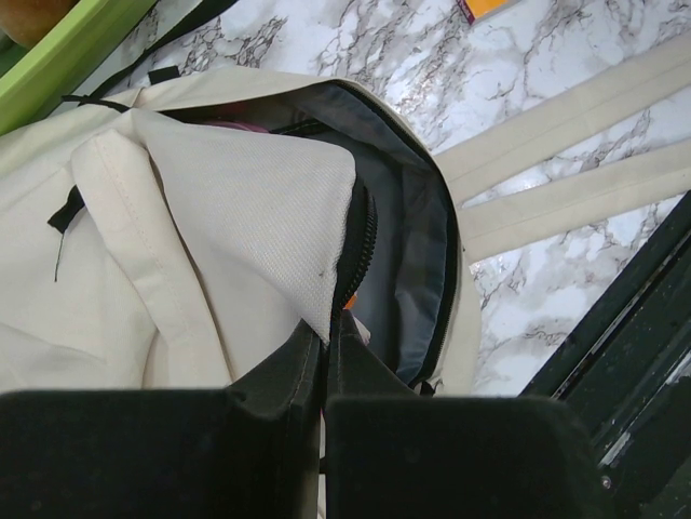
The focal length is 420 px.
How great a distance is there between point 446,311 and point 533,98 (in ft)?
0.73

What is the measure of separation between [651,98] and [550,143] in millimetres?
109

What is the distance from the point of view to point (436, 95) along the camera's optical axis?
37.5 cm

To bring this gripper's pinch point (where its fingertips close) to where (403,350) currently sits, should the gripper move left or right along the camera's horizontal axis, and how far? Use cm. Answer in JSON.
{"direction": "right", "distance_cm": 4.7}

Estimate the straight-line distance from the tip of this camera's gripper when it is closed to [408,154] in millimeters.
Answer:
180

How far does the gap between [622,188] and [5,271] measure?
1.638ft

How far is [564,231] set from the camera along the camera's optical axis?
1.255ft

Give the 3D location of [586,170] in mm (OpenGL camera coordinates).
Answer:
(219, 87, -386)

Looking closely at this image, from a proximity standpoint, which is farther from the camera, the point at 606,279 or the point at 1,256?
the point at 606,279

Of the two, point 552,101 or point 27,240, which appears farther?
point 552,101

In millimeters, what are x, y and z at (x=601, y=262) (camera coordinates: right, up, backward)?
(233, 2, -386)

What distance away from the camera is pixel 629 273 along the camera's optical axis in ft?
1.28

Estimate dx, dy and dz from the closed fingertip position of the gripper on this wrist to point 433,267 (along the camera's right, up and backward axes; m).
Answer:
(0.069, 0.017, -0.160)

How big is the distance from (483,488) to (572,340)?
410 millimetres

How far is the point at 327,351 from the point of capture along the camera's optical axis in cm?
10.4

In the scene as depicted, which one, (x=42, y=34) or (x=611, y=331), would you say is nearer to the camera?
(x=42, y=34)

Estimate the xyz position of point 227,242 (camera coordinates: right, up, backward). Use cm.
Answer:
(-4.1, 0.7, -14.3)

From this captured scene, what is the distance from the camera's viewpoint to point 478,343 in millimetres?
329

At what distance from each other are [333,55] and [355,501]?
0.39 metres

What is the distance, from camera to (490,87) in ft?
1.25

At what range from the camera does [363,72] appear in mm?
370

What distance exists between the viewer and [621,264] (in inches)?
15.23

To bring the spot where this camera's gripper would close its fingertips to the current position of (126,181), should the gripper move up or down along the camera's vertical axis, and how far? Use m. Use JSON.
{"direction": "up", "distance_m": 0.064}

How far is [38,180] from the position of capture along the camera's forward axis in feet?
0.89

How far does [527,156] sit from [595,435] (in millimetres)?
261
